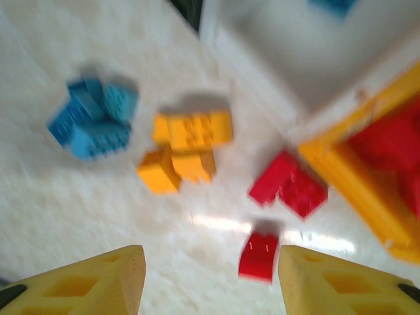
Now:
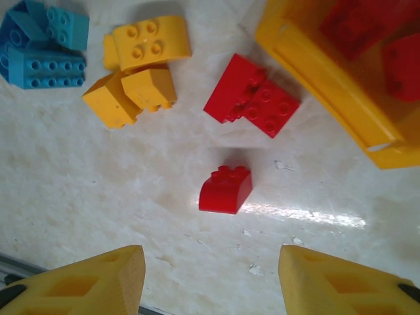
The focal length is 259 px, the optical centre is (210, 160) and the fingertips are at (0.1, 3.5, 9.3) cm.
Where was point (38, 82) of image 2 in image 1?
[94, 152]
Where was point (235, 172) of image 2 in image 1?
[268, 242]
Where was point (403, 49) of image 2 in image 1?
out of view
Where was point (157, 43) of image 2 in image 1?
[208, 134]
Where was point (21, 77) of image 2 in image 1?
[83, 150]
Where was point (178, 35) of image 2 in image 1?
[225, 126]
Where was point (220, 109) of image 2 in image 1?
[263, 194]
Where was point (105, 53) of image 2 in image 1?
[155, 129]
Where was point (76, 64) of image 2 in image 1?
[124, 133]
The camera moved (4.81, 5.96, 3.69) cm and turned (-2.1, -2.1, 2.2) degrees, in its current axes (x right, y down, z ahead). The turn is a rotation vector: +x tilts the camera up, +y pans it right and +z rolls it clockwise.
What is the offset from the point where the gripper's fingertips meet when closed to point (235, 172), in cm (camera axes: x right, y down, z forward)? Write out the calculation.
Same point in image 1: (268, 242)
Lens distortion: small
Without the rotation = (268, 242) rotated by (2.1, 2.1, -2.2) degrees = (280, 230)
Parallax in y = 230 - 172 = 58 px
Pixels from centre = 230 - 160 = 70 px
Depth = (focal length × move down - pixels from centre × move ahead) / parallax = (259 × 5.96 - 70 × 3.69) / 58 = (1543.64 - 258.3) / 58 = 1285.34 / 58 = 22.2 cm
Right of the camera = (x - centre x) × depth / focal length = (235 - 210) × 22.2 / 259 = 2.1 cm
Down from the camera = (y - centre y) × depth / focal length = (172 - 160) × 22.2 / 259 = 1.0 cm
Offset = (right, down, depth) - fingertips = (2.1, 1.0, 22.2) - (0.1, 3.5, 9.3) = (2.0, -2.5, 12.9) cm
If I closed now, would that point be between the fingertips? no
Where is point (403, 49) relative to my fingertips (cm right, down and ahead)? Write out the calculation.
Same point in image 1: out of view, so can't triangulate
Depth by eye ≈ 12.6 cm
Right of the camera ≈ 9.6 cm
Down from the camera ≈ -5.5 cm
Offset = (right, down, depth) - fingertips = (9.6, -5.5, 12.6) - (0.1, 3.5, 9.3) = (9.5, -9.0, 3.3) cm
If I closed now, would that point be between the fingertips? no
